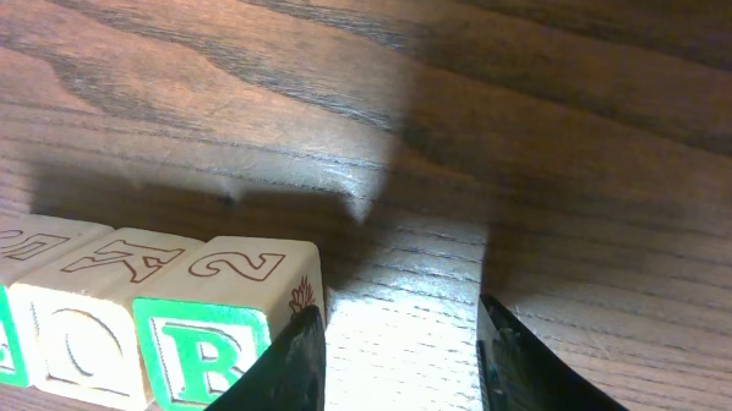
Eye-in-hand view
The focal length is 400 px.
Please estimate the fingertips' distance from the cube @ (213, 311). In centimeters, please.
Around 3.9 cm.
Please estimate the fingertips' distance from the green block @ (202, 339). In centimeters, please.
Around 4.0 cm.
